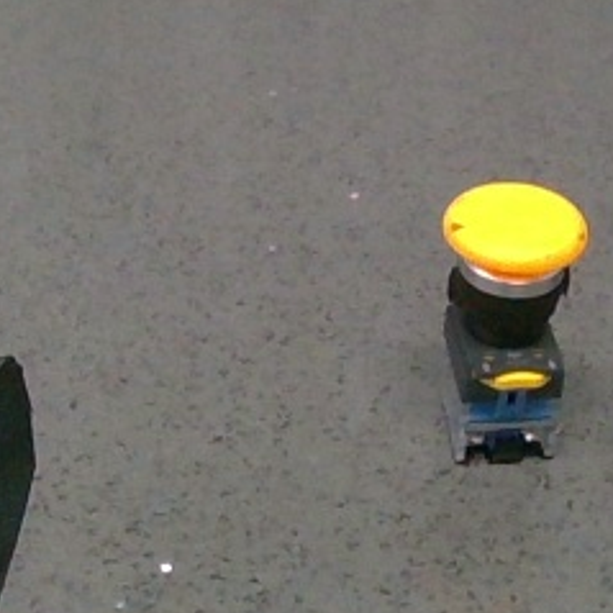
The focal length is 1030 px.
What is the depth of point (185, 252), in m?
0.391
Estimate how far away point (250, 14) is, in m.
0.617
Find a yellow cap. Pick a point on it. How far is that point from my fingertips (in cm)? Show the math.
Where the fingertips would meet: at (427, 382), depth ~ 10.2 cm
Yellow cap: at (511, 229), depth ~ 27.1 cm
Ahead = object depth - fingertip depth = 27.1 - 10.2 = 16.9 cm
Right of the fingertips ~ 3.7 cm
Down from the fingertips ~ -0.5 cm
Total distance = sqrt(ahead**2 + right**2 + down**2) = sqrt(16.9**2 + 3.7**2 + (-0.5)**2) = 17.3 cm
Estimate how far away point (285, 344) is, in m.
0.344
